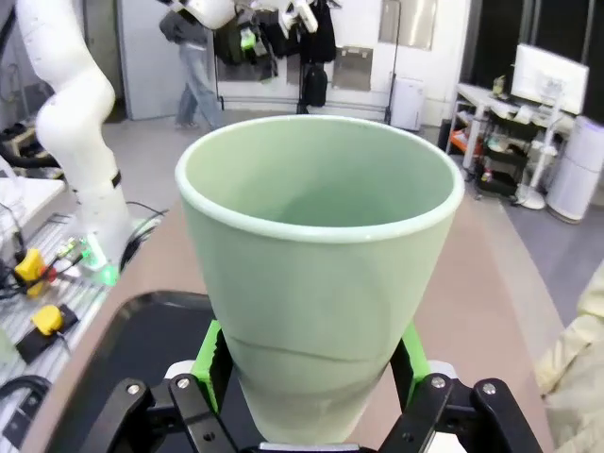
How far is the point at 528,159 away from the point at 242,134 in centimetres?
280.4

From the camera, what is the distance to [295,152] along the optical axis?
0.436ft

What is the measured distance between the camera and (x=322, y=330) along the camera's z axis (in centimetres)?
8.5

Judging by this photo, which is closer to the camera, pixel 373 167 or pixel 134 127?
pixel 373 167

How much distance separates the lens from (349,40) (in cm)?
329.0

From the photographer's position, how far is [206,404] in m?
0.094

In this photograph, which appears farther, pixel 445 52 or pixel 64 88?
pixel 445 52

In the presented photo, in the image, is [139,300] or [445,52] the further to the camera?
[445,52]

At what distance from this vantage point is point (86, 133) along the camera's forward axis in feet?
1.631

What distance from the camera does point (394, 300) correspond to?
0.085 m

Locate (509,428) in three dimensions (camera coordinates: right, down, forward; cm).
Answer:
(5.9, 5.6, 7.6)

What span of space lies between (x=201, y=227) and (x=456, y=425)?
0.329ft

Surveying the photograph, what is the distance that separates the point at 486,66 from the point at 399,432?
433.2 centimetres

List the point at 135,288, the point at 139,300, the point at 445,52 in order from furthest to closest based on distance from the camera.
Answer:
the point at 445,52, the point at 135,288, the point at 139,300

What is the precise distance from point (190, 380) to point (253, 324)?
3.7 centimetres

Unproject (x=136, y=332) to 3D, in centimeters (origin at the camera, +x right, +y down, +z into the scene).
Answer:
(-21.3, 12.2, 38.3)

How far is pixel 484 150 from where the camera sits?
2361 millimetres

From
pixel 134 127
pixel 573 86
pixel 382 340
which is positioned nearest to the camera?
pixel 382 340

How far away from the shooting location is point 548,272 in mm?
1773

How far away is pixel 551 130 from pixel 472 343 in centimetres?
251.3

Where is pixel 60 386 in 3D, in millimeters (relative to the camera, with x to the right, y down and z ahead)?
(-291, 179, 304)

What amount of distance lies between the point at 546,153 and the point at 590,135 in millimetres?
411

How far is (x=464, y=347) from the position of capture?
1.270 ft
